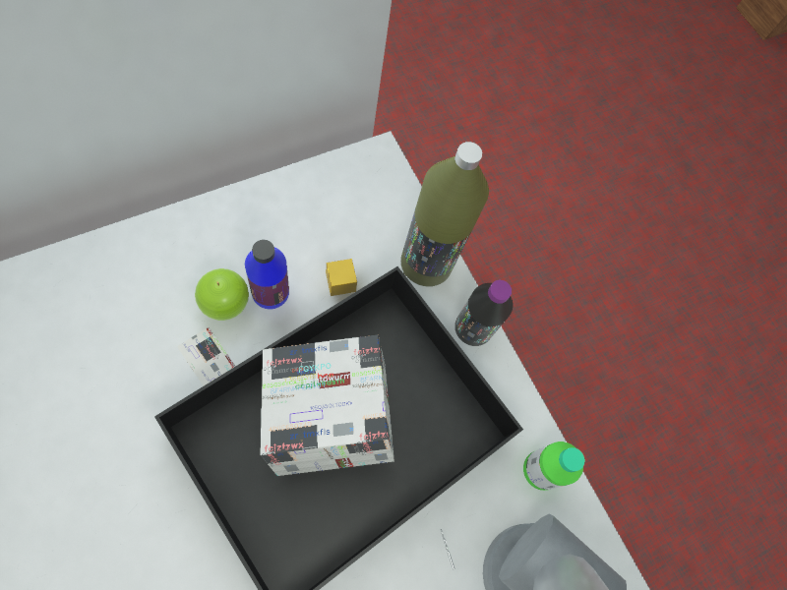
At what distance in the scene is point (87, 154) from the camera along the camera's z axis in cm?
93.9

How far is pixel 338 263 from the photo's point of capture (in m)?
0.965

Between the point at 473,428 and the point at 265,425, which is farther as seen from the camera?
the point at 473,428

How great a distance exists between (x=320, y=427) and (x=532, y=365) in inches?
42.66

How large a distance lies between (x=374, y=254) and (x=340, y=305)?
0.151m

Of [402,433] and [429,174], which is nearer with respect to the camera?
[429,174]

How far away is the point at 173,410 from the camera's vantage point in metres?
0.827

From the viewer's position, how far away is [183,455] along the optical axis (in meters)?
0.813

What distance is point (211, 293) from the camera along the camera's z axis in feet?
2.925

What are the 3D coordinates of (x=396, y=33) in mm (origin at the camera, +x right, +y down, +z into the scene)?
(12, -907, 2149)

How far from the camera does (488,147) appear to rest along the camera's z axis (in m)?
2.011

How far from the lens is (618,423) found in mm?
1709

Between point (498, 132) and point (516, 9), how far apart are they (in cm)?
56.4

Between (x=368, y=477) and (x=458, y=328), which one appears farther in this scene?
(x=458, y=328)

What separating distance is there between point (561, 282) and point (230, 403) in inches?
48.12

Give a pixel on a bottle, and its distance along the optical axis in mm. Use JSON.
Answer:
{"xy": [445, 216], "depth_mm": 805}

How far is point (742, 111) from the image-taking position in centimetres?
220.2

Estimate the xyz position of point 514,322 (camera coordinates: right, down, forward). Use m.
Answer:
(0.351, 0.078, 1.788)
